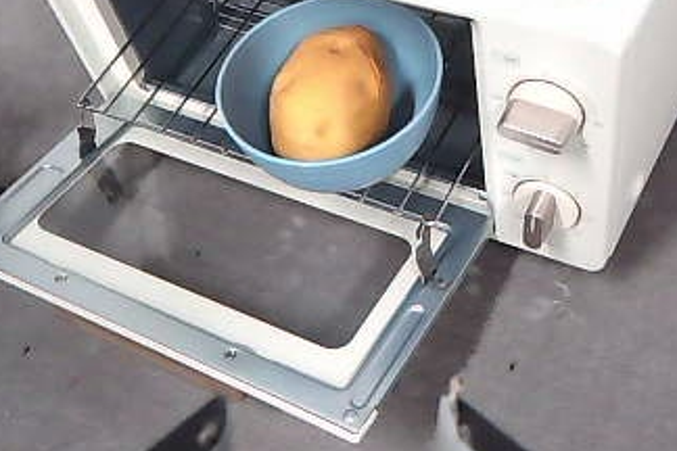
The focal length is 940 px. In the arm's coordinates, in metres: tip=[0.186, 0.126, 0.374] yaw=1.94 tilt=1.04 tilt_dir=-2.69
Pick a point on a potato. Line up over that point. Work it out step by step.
Potato: pixel (331, 97)
Spot straight below the gripper: below the image
Offset right in the image: about -0.030 m
Offset up in the image: about 0.290 m
Image right, in the arm's axes = (cos(yaw), sin(yaw)) = (cos(1.94), sin(1.94)) = (-0.361, 0.933)
Image up, in the arm's axes = (-sin(yaw), cos(yaw)) = (-0.933, -0.361)
Move = offset right * image right + offset up * image up = -0.030 * (-0.361, 0.933) + 0.290 * (-0.933, -0.361) = (-0.260, -0.133) m
Target = tip + move = (0.186, 0.126) + (-0.260, -0.133) = (-0.074, -0.007) m
Distance to move = sqrt((-0.260)^2 + (-0.133)^2) = 0.292 m
Lined up before moving (within 0.02 m)? 0.292 >= 0.02, so no
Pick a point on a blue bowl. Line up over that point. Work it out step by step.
Blue bowl: pixel (247, 74)
Spot straight below the gripper: below the image
Offset right in the image: about -0.079 m
Offset up in the image: about 0.325 m
Image right, in the arm's axes = (cos(yaw), sin(yaw)) = (cos(1.94), sin(1.94)) = (-0.361, 0.933)
Image up, in the arm's axes = (-sin(yaw), cos(yaw)) = (-0.933, -0.361)
Move = offset right * image right + offset up * image up = -0.079 * (-0.361, 0.933) + 0.325 * (-0.933, -0.361) = (-0.275, -0.191) m
Target = tip + move = (0.186, 0.126) + (-0.275, -0.191) = (-0.089, -0.065) m
Distance to move = sqrt((-0.275)^2 + (-0.191)^2) = 0.335 m
Lined up before moving (within 0.02 m)? 0.335 >= 0.02, so no
